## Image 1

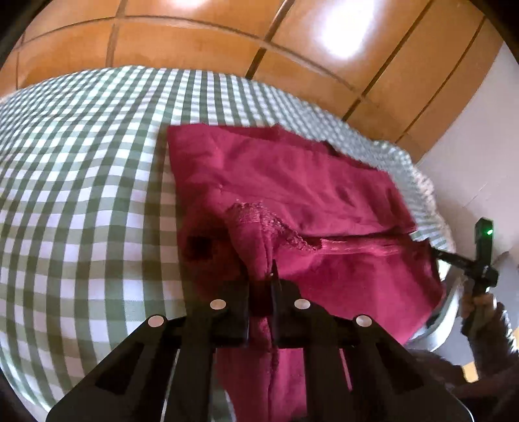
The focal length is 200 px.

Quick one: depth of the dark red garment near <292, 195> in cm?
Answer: 20.7 centimeters
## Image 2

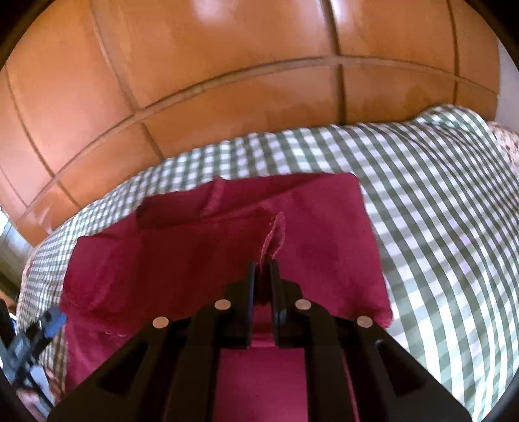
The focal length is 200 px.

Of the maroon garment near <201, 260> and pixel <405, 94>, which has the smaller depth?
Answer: the maroon garment near <201, 260>
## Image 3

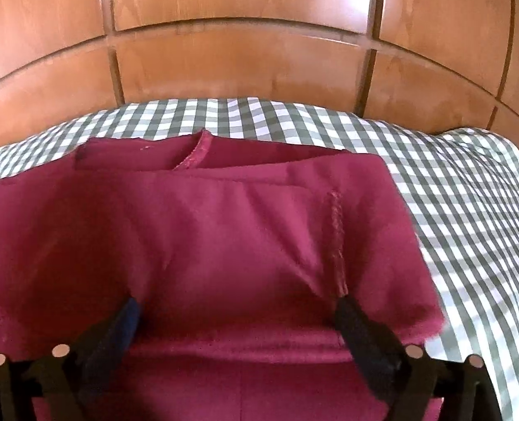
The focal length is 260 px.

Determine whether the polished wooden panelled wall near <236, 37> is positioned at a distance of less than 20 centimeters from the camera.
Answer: no
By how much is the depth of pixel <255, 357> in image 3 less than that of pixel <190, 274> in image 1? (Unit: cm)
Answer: 3.5 centimeters
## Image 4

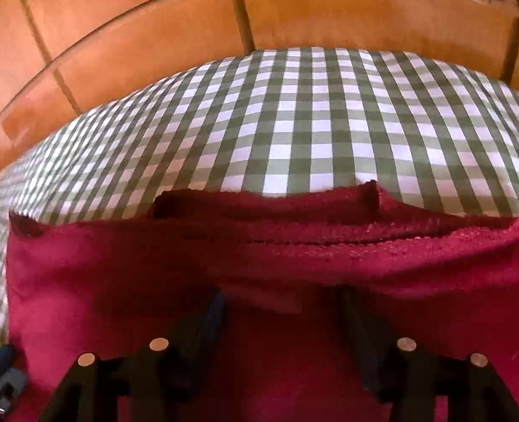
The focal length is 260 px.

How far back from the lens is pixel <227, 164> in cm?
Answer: 18.4 centimeters
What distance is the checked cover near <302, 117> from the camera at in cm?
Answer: 19.9 centimeters
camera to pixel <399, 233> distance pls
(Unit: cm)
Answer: 11.2 centimeters
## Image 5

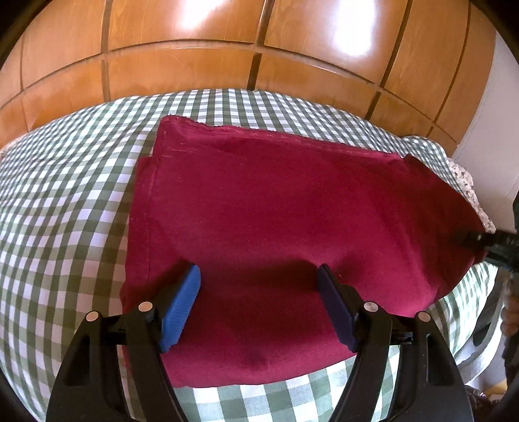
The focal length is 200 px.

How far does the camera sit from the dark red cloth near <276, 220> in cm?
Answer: 14.1 centimeters
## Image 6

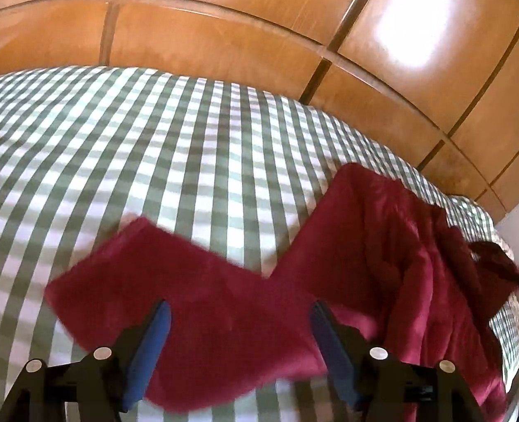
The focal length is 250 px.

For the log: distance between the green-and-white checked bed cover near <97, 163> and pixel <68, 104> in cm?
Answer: 12.6 centimeters
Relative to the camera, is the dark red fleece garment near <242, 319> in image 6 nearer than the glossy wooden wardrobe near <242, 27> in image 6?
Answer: yes
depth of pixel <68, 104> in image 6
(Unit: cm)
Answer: 22.4 centimeters
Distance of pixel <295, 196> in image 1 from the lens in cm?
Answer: 20.8 centimeters
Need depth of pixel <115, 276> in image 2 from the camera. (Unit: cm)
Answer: 20.1 centimeters
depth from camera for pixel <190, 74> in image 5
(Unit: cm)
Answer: 35.6 centimeters
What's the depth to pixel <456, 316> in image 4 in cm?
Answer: 8.4 centimeters
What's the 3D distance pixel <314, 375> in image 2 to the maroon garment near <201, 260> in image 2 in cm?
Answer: 15.1 centimeters
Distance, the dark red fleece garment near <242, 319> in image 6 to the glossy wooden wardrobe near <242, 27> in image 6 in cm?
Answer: 41.6 centimeters
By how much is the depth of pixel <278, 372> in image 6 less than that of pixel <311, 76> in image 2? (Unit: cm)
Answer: 17.6 centimeters
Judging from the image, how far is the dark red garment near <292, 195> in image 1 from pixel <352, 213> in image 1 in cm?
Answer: 9.3 centimeters
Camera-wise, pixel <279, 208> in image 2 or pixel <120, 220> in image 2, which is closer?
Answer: pixel <279, 208> in image 2
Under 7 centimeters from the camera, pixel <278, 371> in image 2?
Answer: no
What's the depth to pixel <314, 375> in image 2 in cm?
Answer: 4.2 centimeters
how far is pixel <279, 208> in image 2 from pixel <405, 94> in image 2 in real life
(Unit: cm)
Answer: 42.3 centimeters
